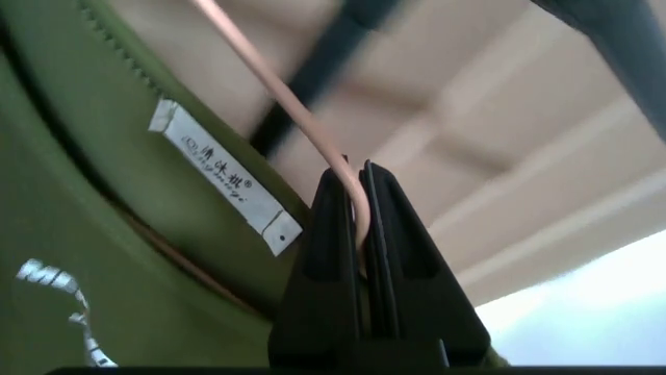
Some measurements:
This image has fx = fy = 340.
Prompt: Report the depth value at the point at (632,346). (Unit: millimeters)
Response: 688 mm.

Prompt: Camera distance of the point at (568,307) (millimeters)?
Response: 773 mm.

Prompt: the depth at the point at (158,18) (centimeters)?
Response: 30.4 cm.

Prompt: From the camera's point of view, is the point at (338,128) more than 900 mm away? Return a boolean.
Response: False

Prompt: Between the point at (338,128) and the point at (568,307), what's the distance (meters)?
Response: 0.733 m.

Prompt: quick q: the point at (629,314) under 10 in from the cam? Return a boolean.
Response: False

